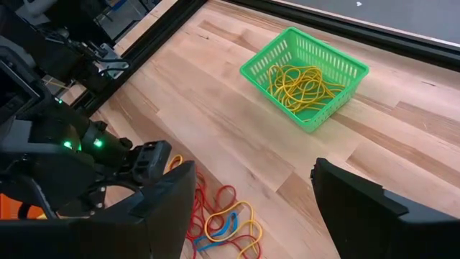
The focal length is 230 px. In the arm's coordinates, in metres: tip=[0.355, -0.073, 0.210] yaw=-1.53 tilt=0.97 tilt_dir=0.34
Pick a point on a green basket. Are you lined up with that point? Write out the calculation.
Green basket: at (296, 50)
Where the gripper would land if it went straight down: (314, 231)
Error right in the image ~ 0.021 m (measured parallel to the ground, though from here the point appears left of the landing spot)
Error up in the image ~ 0.280 m
Image right, in the arm's axes = (cos(yaw), sin(yaw)) = (cos(-1.53), sin(-1.53)) = (0.041, -0.999)
Image up, in the arm's axes = (-sin(yaw), cos(yaw)) = (0.999, 0.041)
Move = error right * image right + error up * image up = 0.021 * (0.041, -0.999) + 0.280 * (0.999, 0.041) = (0.281, -0.009) m
New position = tip + move = (0.355, -0.073) + (0.281, -0.009) = (0.636, -0.082) m
Length of the move = sqrt(0.281**2 + (-0.009)**2) = 0.281 m
Lined up (within 0.02 m)? 0.281 >= 0.02, so no
